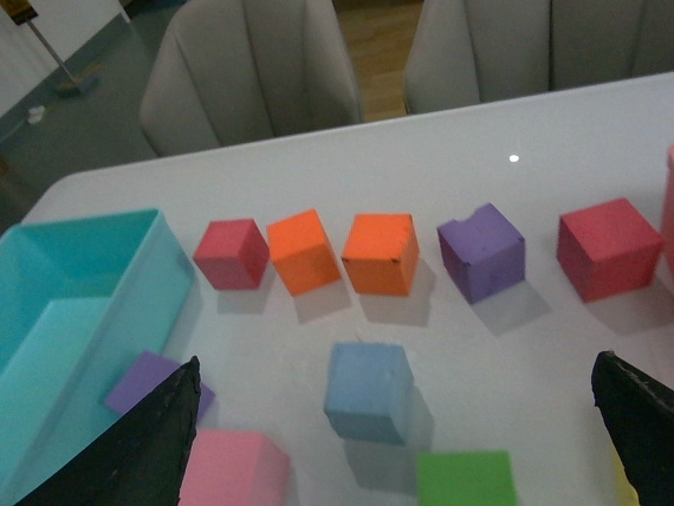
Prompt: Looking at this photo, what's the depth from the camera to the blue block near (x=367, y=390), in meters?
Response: About 0.360 m.

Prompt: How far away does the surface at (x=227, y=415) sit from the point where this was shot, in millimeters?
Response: About 458 mm.

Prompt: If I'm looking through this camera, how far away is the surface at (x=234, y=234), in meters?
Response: About 0.541 m.

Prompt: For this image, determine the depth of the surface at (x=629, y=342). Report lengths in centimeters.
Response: About 39.4 cm.

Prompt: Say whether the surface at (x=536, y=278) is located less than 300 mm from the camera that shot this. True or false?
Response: False.

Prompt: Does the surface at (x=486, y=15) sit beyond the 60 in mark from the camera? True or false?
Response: False.

